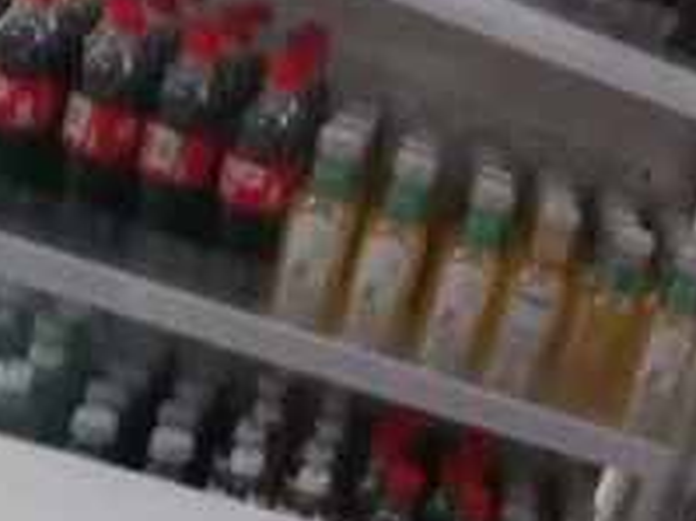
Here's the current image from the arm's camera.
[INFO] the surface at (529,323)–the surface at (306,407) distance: 33.7 centimetres
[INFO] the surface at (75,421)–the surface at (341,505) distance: 26.3 centimetres
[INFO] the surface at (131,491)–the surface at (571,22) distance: 68.5 centimetres
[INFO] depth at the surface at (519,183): 121.5 centimetres
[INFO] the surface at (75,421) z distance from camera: 119.3 centimetres
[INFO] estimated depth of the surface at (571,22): 111.6 centimetres
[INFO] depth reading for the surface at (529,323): 113.8 centimetres
